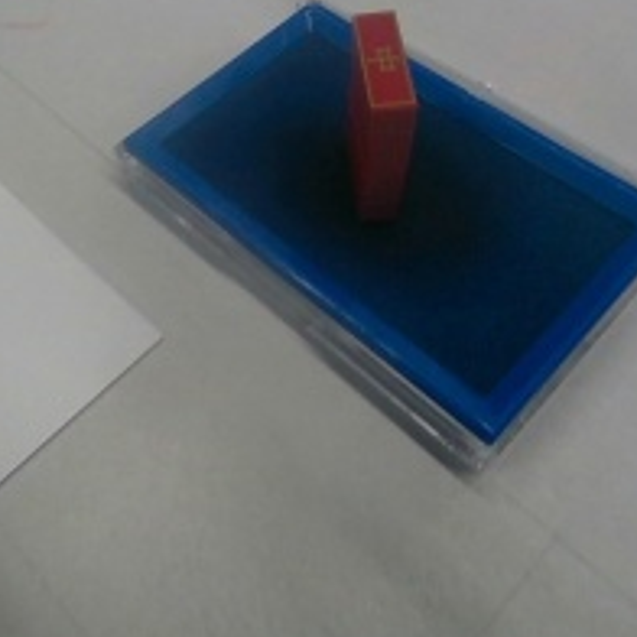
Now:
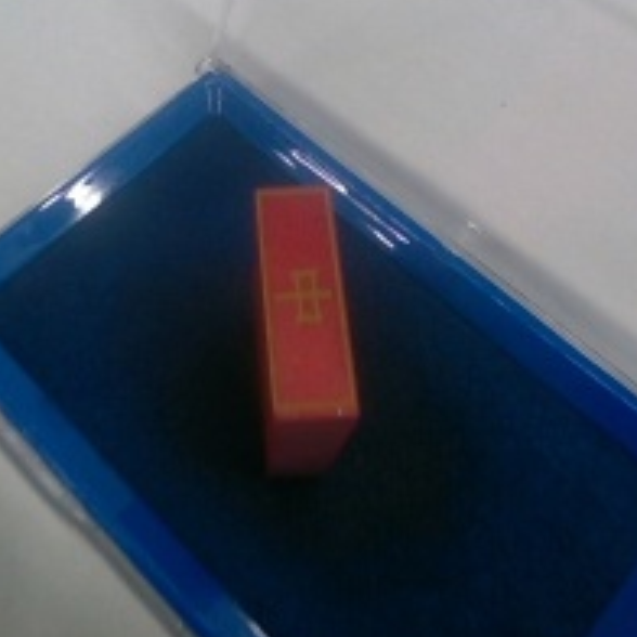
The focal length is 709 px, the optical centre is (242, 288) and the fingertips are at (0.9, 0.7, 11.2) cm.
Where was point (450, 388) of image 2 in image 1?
[477, 173]
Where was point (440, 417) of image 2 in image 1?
[471, 189]
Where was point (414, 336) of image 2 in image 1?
[451, 146]
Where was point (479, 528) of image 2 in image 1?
[499, 246]
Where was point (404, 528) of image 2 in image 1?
[450, 247]
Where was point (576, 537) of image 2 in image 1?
[564, 251]
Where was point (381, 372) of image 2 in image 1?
[430, 166]
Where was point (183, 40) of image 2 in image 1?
out of view
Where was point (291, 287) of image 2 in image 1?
[376, 56]
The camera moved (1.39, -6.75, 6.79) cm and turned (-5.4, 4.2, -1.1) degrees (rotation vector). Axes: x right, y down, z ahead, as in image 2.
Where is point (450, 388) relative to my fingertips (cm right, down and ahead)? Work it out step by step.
Same point in image 1: (477, 173)
Lens distortion: small
Corrected for the turn = (477, 173) rotated by (5.4, -4.2, 1.1) degrees = (427, 110)
Disparity in y = 110 - 388 = -278 px
Pixels from centre = 110 - 288 = -178 px
Depth = (focal length * move down - pixels from centre * move ahead) / disparity = (709 * (-6.75) - (-178) * 6.79) / (-278) = (-4785.75 - (-1208.62)) / (-278) = -3577.13 / (-278) = 12.9 cm
Right of the camera = (x - centre x) * depth / focal length = (450 - 242) * 12.9 / 709 = 3.8 cm
Down from the camera = (y - centre y) * depth / focal length = (388 - 288) * 12.9 / 709 = 1.8 cm
Offset = (right, down, depth) - fingertips = (3.8, 1.8, 12.9) - (0.9, 0.7, 11.2) = (2.9, 1.1, 1.7) cm
Between the fingers? maybe
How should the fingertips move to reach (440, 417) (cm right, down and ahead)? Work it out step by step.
Same point in image 1: (471, 189)
Lens distortion: small
Corrected for the turn = (471, 189) rotated by (5.4, -4.2, 1.1) degrees = (421, 127)
Disparity in y = 127 - 417 = -290 px
Pixels from centre = 127 - 288 = -161 px
Depth = (focal length * move down - pixels from centre * move ahead) / disparity = (709 * (-6.75) - (-161) * 6.79) / (-290) = (-4785.75 - (-1093.19)) / (-290) = -3692.56 / (-290) = 12.7 cm
Right of the camera = (x - centre x) * depth / focal length = (440 - 242) * 12.7 / 709 = 3.5 cm
Down from the camera = (y - centre y) * depth / focal length = (417 - 288) * 12.7 / 709 = 2.3 cm
Offset = (right, down, depth) - fingertips = (3.5, 2.3, 12.7) - (0.9, 0.7, 11.2) = (2.6, 1.6, 1.5) cm
Between the fingers? no
